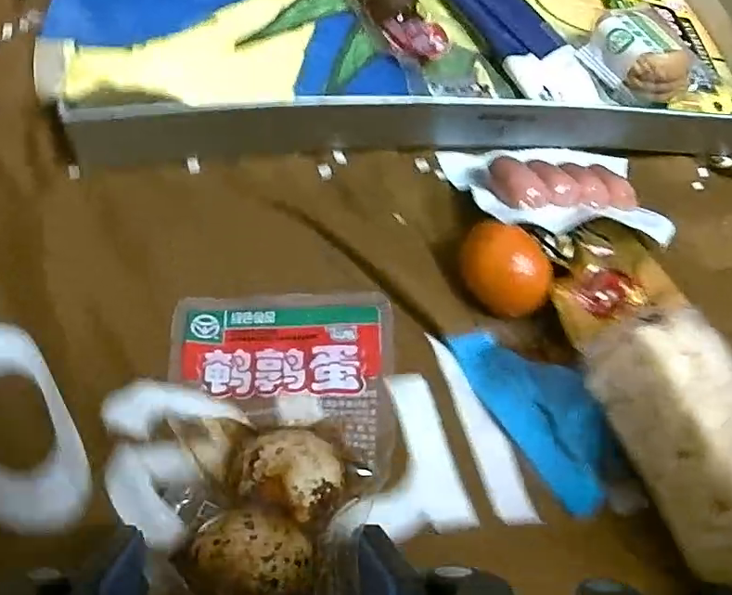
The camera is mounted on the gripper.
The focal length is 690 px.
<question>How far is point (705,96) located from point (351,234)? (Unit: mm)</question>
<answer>~201 millimetres</answer>
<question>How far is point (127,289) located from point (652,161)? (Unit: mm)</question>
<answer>~242 millimetres</answer>
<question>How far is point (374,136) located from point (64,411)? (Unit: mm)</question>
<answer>~156 millimetres</answer>
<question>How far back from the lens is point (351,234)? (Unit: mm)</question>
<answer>~245 millimetres</answer>
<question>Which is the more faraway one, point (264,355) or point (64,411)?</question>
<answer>point (264,355)</answer>
